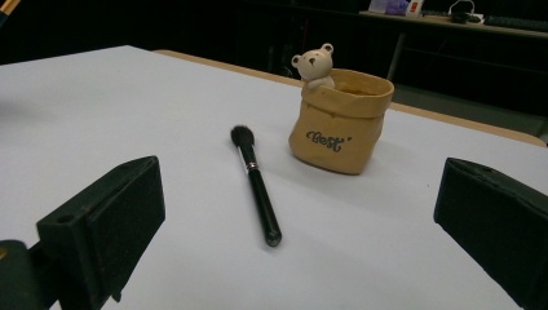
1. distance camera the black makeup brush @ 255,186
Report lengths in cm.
Roughly 22.1 cm from the viewpoint.
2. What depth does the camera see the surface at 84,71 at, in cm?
The depth is 46.4 cm.
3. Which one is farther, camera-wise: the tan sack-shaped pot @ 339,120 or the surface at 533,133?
I think the surface at 533,133.
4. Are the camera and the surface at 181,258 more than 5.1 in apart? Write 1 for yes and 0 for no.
1
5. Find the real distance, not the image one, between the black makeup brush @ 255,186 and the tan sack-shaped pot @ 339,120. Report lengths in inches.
Around 3.4 in.
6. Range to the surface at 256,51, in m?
About 1.561 m.
